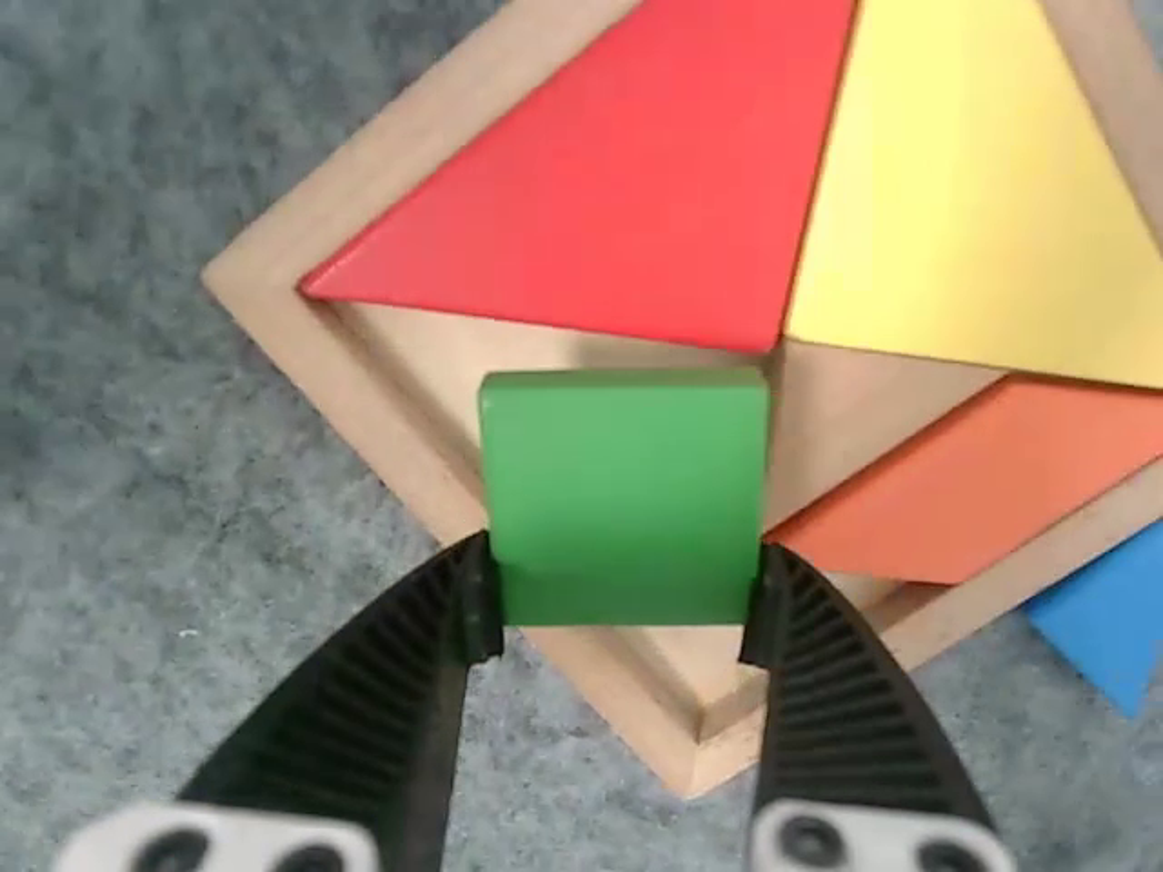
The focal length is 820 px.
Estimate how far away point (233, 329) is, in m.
0.127
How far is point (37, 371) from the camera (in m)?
0.128
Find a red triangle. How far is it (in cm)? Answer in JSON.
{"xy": [618, 173], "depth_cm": 11.4}
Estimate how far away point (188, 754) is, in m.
0.153
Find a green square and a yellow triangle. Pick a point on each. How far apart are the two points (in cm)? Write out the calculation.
Green square: at (626, 489), depth: about 11.1 cm
Yellow triangle: at (962, 198), depth: about 11.5 cm
Gap in the image plane: about 6.2 cm
Depth gap = 11.5 - 11.1 = 0.4 cm
Total distance = sqrt(gap in the image plane^2 + depth gap^2) = sqrt(6.2^2 + 0.4^2) = 6.2 cm
